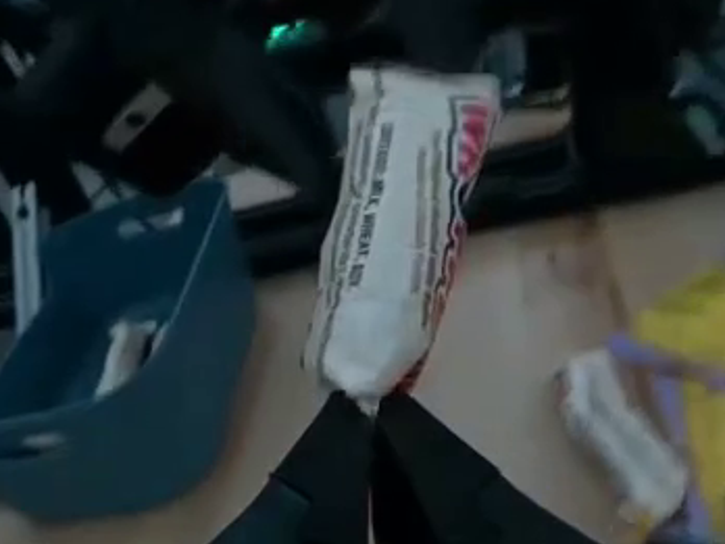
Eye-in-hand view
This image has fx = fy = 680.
### I'd like the distance from the camera to the spot at (651, 332).
(1) 14.4 cm
(2) 30.5 cm
(3) 64.8 cm
(4) 137.4 cm
2

### Camera distance of the spot at (353, 159)?
(1) 55.1 cm
(2) 12.1 cm
(3) 117.4 cm
(4) 25.9 cm
2

### Could you tell me how far apart the spot at (63, 167) and the spot at (509, 472) really are?
(1) 34.7 cm
(2) 23.8 cm
(3) 16.3 cm
1

### Hey, which is nearer the camera, the spot at (63, 167) or the spot at (323, 409)?
(1) the spot at (63, 167)
(2) the spot at (323, 409)
2

### Between the spot at (323, 409) and the spot at (353, 159), what's the distance?
(1) 4.7 cm
(2) 8.8 cm
(3) 2.5 cm
1

### Tell me the distance between the camera and the spot at (532, 30).
(1) 13.3 cm
(2) 36.2 cm
(3) 21.9 cm
2

### Range to the spot at (365, 272)?
(1) 5.1 cm
(2) 7.5 cm
(3) 16.0 cm
(4) 11.0 cm
4

